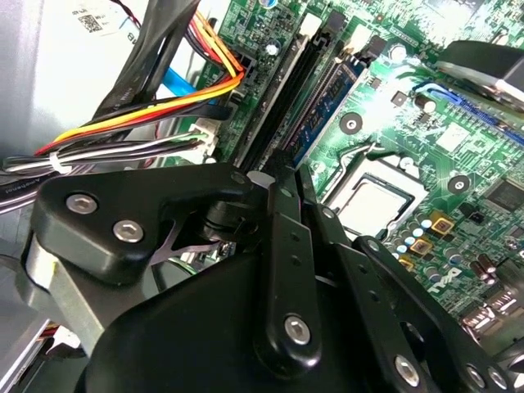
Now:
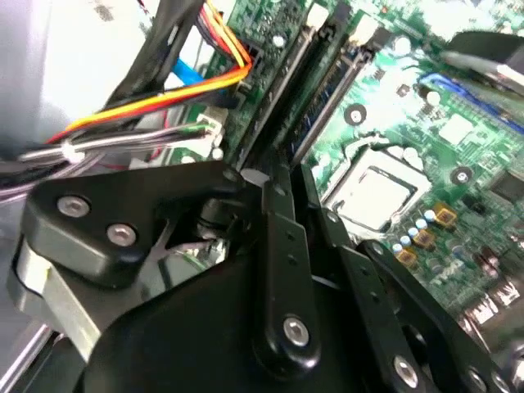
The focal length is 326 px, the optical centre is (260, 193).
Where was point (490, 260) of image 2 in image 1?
[489, 269]
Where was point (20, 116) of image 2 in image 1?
[12, 124]
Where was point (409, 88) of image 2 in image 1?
[406, 97]
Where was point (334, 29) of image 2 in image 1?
[328, 38]
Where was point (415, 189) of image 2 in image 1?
[412, 198]
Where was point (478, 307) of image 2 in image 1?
[477, 316]
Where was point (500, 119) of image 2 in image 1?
[498, 129]
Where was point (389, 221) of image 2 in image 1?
[385, 230]
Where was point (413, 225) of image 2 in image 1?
[410, 234]
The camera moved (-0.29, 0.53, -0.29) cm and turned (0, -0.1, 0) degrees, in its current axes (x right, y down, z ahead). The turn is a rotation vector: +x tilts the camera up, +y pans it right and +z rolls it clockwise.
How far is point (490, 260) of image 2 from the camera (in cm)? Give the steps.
Match in image 1: (489, 269)
Lens distortion: small
With the camera's turn undone = (489, 269) rotated by (0, 0.1, 0) degrees = (490, 269)
Disparity in y = 269 − 260 = 9 px, too small to triangulate
Estimated depth ≈ 21.8 cm
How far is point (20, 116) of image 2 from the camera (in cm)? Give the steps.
Match in image 1: (12, 124)
Lens distortion: small
With the camera's turn undone = (12, 124) rotated by (0, 0.1, 0) degrees = (13, 124)
Disparity in y = 124 − 116 = 8 px, too small to triangulate
Estimated depth ≈ 20.2 cm
